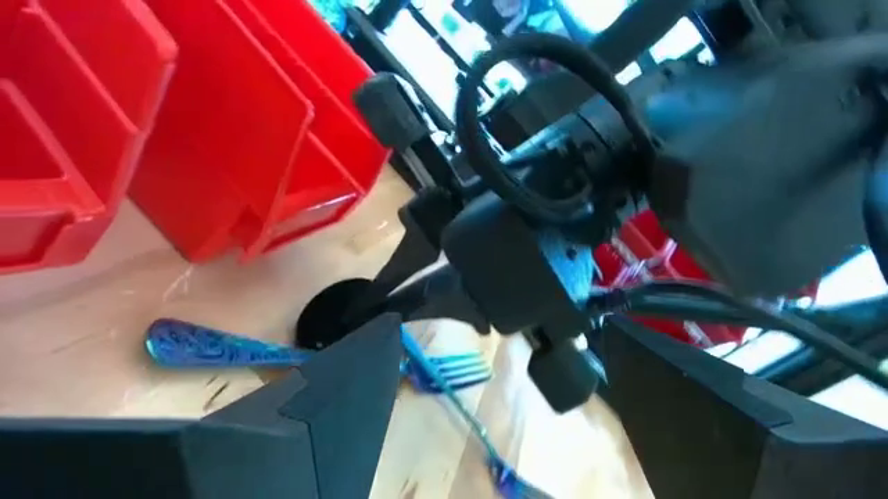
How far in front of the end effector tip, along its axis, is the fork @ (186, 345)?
5.4 cm
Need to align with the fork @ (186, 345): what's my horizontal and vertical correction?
left 11.2 cm and down 3.8 cm
